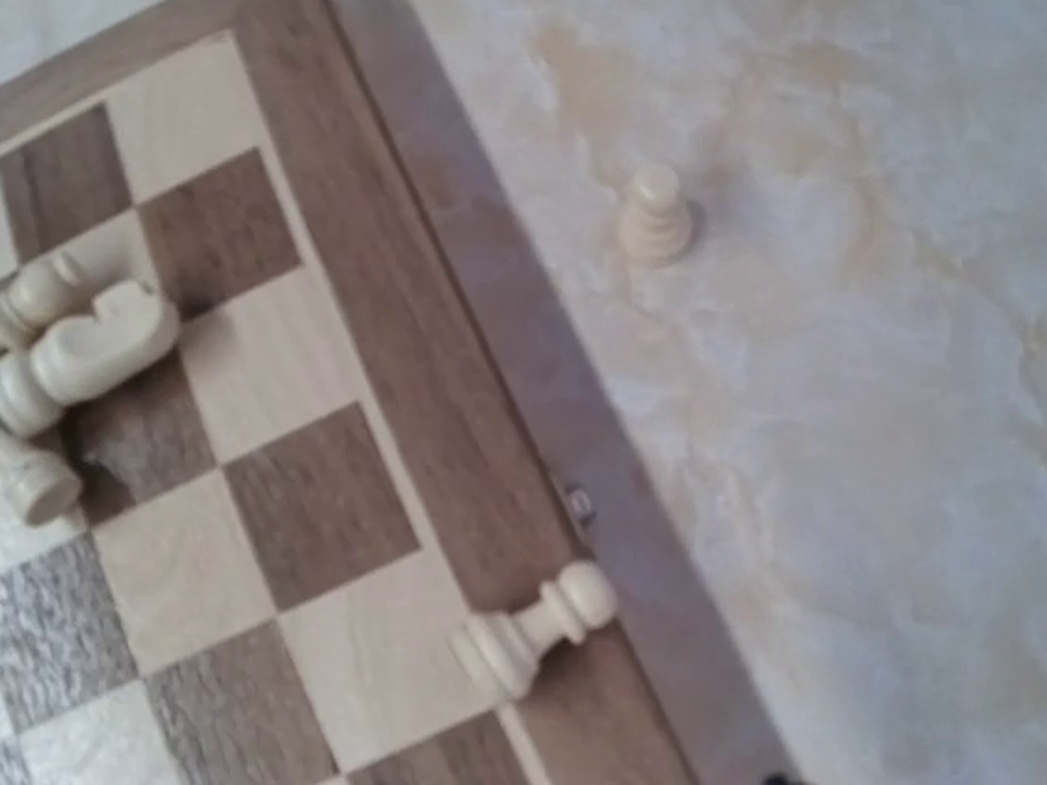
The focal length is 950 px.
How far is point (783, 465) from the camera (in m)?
0.194
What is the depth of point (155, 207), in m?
0.192
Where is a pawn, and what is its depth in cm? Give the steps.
Location: (497, 646)
Endpoints: (473, 678), (599, 569)
Size in pixels = √((599 - 473)² + (678 - 569)²) = 167 px
Physical size ≈ 2.8 cm
Depth = focal length · physical size / size in pixels = 950 · 2.8 / 167 = 15.9 cm
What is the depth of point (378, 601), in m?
0.166
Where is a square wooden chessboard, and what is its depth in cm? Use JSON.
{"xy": [320, 486], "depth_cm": 17.3}
